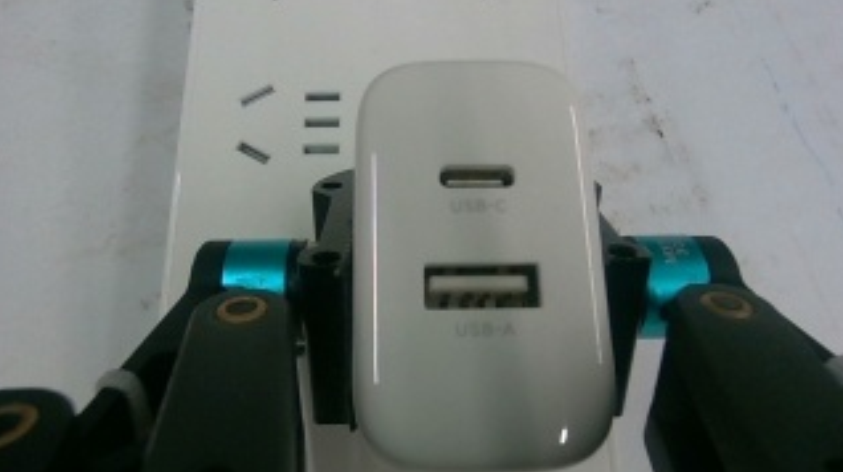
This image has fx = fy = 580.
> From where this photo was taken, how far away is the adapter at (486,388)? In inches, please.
2.8 in
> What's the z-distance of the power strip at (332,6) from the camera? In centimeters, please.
13.3 cm
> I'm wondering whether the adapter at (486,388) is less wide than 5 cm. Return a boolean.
True
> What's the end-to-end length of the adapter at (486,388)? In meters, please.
0.056 m
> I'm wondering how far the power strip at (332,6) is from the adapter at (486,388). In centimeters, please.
10.0 cm
